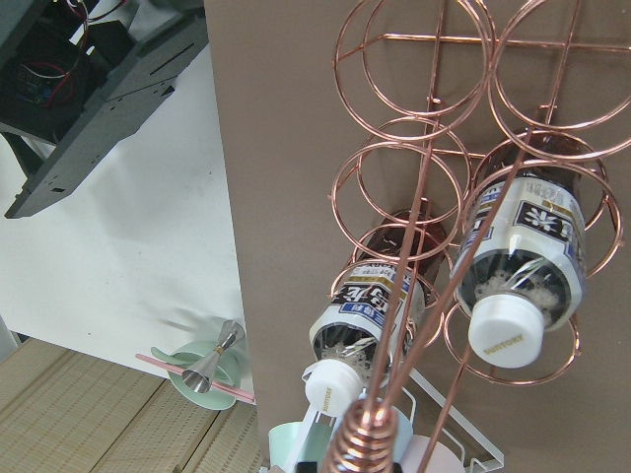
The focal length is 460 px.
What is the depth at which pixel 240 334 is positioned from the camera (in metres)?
0.761

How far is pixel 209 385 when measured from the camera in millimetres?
694

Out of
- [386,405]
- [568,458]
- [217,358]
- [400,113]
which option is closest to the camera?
[386,405]

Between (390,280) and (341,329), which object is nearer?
(341,329)

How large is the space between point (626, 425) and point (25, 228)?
94.2 centimetres

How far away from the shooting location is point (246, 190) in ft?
1.577

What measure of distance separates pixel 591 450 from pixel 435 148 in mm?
377

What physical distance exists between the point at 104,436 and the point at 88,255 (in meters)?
0.809

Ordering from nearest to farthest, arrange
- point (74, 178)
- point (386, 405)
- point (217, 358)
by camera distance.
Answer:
point (386, 405), point (74, 178), point (217, 358)

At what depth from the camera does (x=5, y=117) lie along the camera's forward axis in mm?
470

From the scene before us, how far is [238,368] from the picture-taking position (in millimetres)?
780

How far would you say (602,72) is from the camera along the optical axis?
320mm

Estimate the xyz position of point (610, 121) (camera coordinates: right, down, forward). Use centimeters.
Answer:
(21.5, -8.6, 33.3)

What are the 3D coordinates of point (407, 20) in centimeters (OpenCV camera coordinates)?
(6.9, -16.6, 34.7)

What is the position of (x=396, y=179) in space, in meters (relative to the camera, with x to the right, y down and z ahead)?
(0.073, -0.054, 0.416)

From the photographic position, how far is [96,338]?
935mm

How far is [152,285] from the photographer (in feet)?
2.574

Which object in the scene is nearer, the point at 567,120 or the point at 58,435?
the point at 567,120

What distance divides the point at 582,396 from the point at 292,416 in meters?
0.372

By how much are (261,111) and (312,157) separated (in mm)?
63

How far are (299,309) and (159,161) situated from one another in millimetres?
295

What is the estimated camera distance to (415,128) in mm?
387

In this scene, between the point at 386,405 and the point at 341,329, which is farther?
the point at 341,329
